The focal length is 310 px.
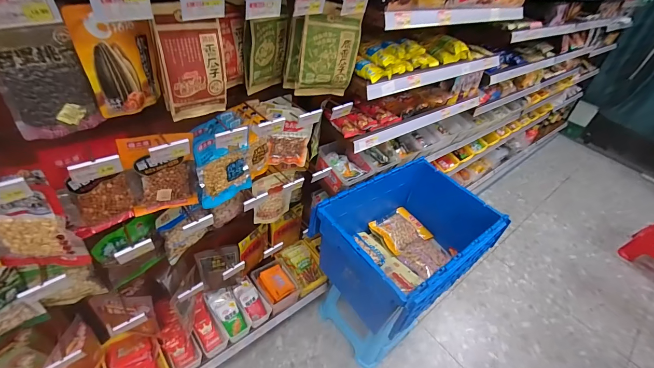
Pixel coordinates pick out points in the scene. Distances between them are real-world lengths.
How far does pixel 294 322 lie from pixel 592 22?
7.759 feet

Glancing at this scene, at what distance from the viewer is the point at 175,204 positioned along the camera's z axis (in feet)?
2.787

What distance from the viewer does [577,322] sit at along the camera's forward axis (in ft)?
5.329

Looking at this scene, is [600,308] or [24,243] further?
[600,308]

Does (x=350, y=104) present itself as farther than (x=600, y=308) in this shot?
No

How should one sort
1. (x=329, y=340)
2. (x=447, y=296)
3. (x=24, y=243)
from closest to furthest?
(x=24, y=243) → (x=329, y=340) → (x=447, y=296)

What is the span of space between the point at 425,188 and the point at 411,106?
0.348 m

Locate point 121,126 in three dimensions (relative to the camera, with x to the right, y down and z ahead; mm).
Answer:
(-483, -135, 716)

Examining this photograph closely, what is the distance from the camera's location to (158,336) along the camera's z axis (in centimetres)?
108.4

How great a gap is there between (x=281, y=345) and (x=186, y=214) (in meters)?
0.789

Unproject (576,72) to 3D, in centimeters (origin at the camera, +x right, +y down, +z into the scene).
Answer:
(180.7, -80.9, 224.2)

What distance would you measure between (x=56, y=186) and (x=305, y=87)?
2.073ft

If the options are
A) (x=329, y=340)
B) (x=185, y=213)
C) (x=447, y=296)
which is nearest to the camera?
(x=185, y=213)

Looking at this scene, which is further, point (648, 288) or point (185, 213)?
point (648, 288)

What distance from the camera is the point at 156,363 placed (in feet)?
3.524

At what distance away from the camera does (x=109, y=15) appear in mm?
461

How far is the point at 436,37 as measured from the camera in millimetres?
1135

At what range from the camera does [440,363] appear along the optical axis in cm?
141.4

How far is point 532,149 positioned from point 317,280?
6.831ft

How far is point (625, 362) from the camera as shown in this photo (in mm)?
1506

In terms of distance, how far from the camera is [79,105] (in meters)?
0.577

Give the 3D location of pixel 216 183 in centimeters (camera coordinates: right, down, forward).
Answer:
(-30.3, -0.2, 84.2)

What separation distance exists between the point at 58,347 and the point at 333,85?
1.040 m
